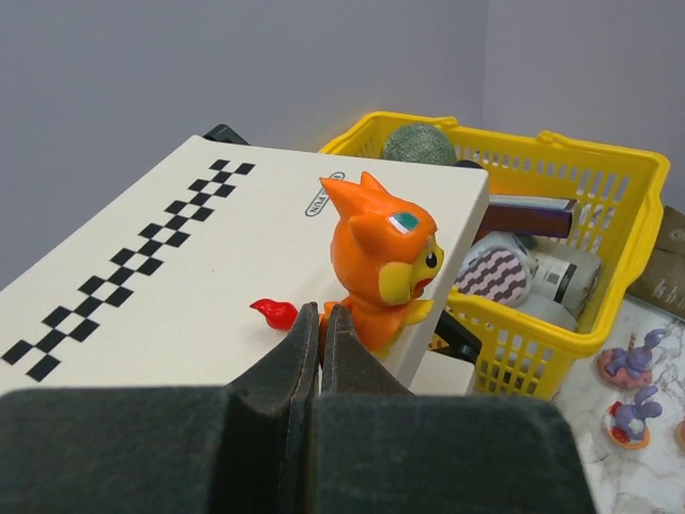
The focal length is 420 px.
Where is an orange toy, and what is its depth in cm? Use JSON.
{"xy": [386, 254], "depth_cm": 13.2}
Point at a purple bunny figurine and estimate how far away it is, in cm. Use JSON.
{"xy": [624, 368], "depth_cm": 55.1}
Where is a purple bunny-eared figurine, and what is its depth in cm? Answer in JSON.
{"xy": [632, 417], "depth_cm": 46.7}
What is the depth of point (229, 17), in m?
0.498
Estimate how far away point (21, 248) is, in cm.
45.0
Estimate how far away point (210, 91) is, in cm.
52.0
